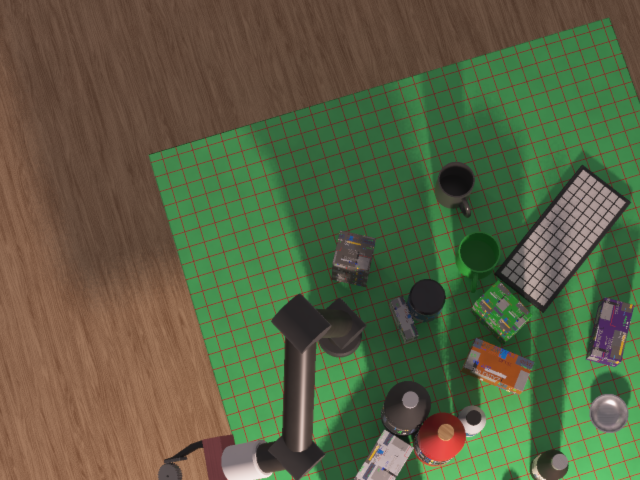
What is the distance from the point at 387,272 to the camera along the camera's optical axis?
11.666 feet

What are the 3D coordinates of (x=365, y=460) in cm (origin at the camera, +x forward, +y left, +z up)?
(341.2, -9.1, -44.1)

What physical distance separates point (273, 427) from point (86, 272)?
0.963 metres

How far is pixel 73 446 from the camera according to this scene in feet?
13.711

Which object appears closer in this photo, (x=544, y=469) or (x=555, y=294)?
(x=544, y=469)

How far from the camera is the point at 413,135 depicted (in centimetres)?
361.4

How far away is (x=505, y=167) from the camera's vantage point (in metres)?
3.601

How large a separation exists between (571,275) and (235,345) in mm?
712

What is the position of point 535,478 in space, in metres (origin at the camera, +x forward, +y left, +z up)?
(3.443, -0.435, -0.482)

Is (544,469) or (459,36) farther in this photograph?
(459,36)

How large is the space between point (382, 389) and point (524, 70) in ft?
2.460

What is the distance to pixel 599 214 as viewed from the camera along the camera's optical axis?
356.8 centimetres

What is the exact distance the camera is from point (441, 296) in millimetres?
3435

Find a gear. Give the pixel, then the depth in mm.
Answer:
(170, 472), 3170 mm

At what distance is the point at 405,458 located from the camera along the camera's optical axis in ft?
11.197

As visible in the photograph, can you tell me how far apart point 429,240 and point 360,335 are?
25.5 cm

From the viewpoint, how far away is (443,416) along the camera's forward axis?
10.655ft

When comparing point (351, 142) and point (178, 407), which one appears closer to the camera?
point (351, 142)
